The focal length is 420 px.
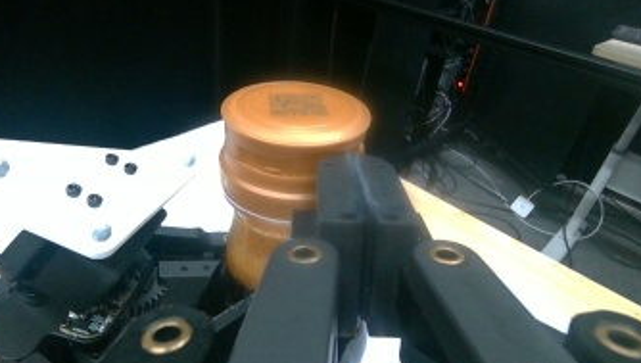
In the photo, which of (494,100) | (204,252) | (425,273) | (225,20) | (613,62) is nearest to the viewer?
(425,273)

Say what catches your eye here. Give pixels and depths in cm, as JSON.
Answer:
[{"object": "ribbed copper cap", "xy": [294, 127], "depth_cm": 10.3}]

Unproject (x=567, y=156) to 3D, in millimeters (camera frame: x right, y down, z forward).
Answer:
(920, -93, 1553)

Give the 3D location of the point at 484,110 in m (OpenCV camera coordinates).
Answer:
(0.741, -0.321, 1.882)

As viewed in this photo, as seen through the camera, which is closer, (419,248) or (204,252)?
(419,248)

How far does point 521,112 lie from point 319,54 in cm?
87.2

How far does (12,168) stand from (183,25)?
46.07 inches

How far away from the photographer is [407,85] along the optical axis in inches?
59.67

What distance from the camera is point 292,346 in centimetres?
5.2

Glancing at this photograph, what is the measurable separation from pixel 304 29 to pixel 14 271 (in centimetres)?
138.3

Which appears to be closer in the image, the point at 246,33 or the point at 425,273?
the point at 425,273

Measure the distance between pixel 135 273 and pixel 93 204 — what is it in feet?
0.153

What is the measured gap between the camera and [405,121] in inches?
63.61

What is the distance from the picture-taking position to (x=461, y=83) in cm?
191.2

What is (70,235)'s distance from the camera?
0.112m

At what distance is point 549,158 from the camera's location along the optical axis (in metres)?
1.619

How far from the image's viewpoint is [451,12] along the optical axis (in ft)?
5.810

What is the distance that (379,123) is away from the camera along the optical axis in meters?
1.617
